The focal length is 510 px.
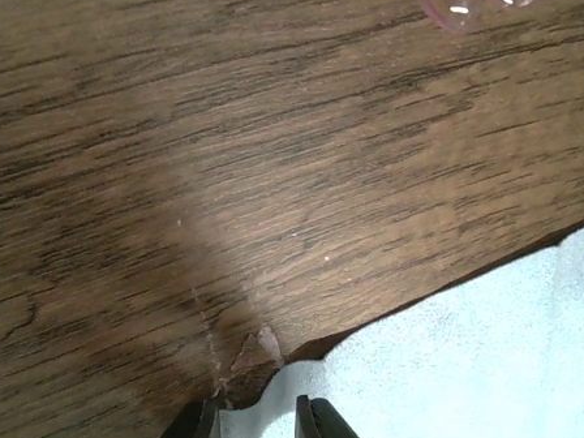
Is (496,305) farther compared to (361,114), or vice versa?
(496,305)

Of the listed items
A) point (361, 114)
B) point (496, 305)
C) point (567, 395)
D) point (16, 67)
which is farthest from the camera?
point (567, 395)

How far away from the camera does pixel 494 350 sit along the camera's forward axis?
0.393ft

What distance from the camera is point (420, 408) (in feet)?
0.382

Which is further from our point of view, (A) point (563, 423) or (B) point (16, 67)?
(A) point (563, 423)

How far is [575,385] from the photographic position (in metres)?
0.138

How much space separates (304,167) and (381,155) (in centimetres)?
1.5

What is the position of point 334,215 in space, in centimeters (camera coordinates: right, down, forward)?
(0.7, -0.1, 9.0)

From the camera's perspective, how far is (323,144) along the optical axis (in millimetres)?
84

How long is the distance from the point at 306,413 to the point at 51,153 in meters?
0.056

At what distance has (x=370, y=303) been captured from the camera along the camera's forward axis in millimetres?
100

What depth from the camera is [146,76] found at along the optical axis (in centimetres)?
6.9

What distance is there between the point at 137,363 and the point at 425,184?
0.060 metres

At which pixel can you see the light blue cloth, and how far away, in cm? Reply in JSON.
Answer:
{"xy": [511, 409], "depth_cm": 13.0}

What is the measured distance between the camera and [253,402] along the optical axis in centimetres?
9.7

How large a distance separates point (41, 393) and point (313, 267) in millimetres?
50

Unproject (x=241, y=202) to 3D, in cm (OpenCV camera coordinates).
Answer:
(-0.8, -0.3, 8.2)

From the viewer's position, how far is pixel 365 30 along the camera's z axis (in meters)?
0.081
